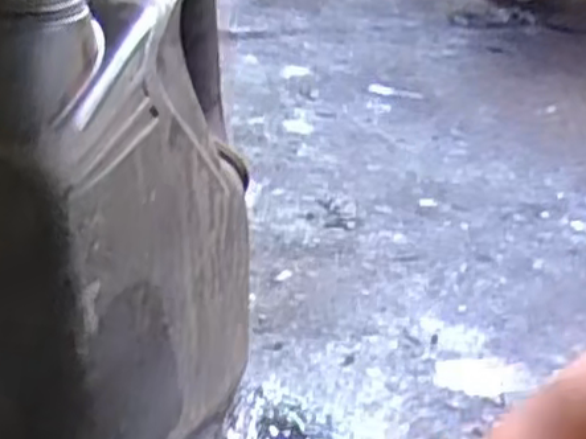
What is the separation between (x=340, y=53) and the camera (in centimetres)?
147.1

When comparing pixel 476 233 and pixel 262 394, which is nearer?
pixel 262 394

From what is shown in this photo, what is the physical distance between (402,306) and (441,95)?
0.561 m

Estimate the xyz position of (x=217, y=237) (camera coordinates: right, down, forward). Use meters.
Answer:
(-0.050, 0.012, 0.619)

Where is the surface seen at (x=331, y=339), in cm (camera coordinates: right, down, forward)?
(3.3, 10.4, 79.6)

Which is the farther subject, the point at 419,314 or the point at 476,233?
the point at 476,233

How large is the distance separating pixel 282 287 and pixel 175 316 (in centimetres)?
28.5

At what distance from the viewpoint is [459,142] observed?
3.894 feet

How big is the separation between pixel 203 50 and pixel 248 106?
66.8 centimetres

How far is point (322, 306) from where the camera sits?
0.840m

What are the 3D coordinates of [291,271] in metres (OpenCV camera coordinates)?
(-0.001, 0.051, 0.890)

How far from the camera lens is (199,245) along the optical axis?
0.597 meters

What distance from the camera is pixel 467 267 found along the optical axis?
90.3 cm

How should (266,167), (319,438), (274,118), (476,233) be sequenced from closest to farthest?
1. (319,438)
2. (476,233)
3. (266,167)
4. (274,118)

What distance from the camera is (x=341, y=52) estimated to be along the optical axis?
1476 mm

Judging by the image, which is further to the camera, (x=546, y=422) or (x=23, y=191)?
(x=23, y=191)

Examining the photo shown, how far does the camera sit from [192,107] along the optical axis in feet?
1.879

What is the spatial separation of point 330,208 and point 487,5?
2.933 feet

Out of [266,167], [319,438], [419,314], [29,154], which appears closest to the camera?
[29,154]

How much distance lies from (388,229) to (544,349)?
0.236m

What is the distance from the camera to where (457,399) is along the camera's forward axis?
0.722 metres

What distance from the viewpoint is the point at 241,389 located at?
725 mm

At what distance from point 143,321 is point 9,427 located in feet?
0.426
